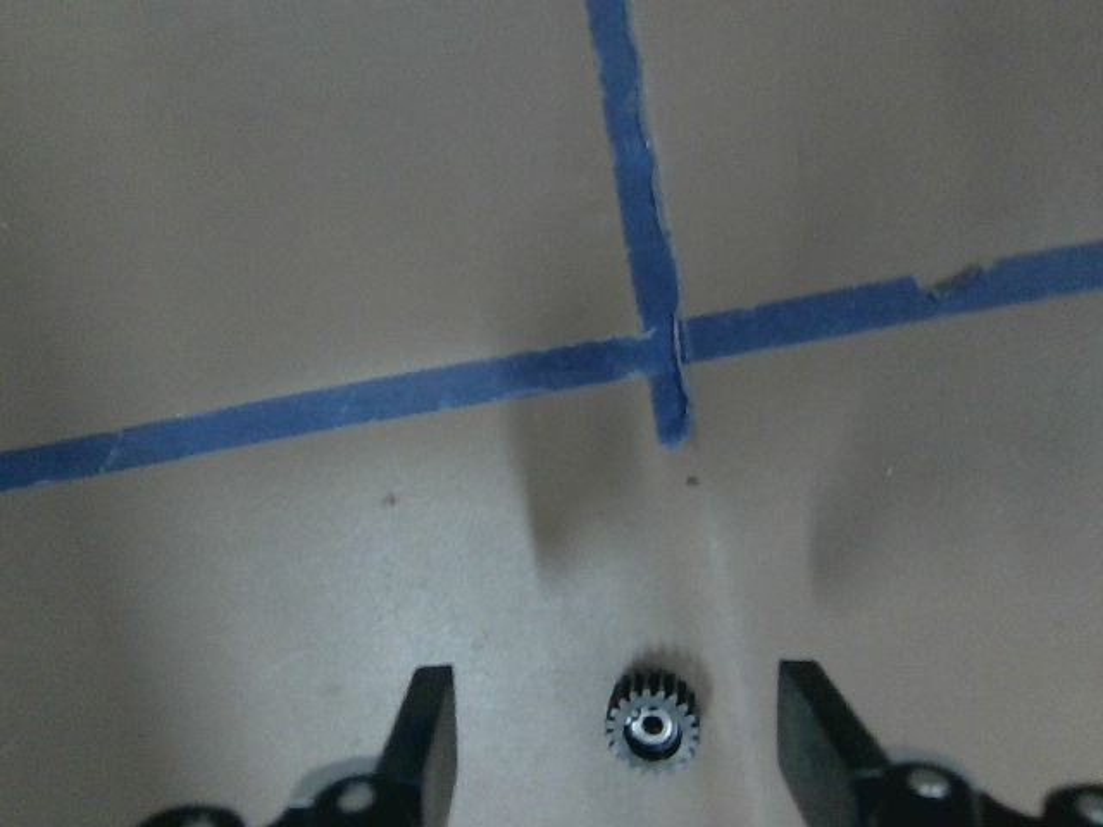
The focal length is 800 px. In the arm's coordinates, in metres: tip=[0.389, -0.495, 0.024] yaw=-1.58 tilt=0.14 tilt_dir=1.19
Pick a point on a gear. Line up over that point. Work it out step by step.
Gear: at (652, 722)
Where the gripper would land: (621, 645)
Error right in the picture ≈ 0.007 m
Error up in the picture ≈ -0.018 m
Picture right, in the arm's axes = (cos(yaw), sin(yaw)) = (cos(-1.58), sin(-1.58)) = (-0.009, -1.000)
Picture up, in the arm's axes = (-sin(yaw), cos(yaw)) = (1.000, -0.009)
Move = error right × picture right + error up × picture up = 0.007 × (-0.009, -1.000) + (-0.018) × (1.000, -0.009) = (-0.018, -0.007) m
New position = tip + move = (0.389, -0.495) + (-0.018, -0.007) = (0.371, -0.502) m
Length of the move = √((-0.018)² + (-0.007)²) = 0.019 m
Already lined up (within 0.02 m)? 0.019 < 0.02, so yes
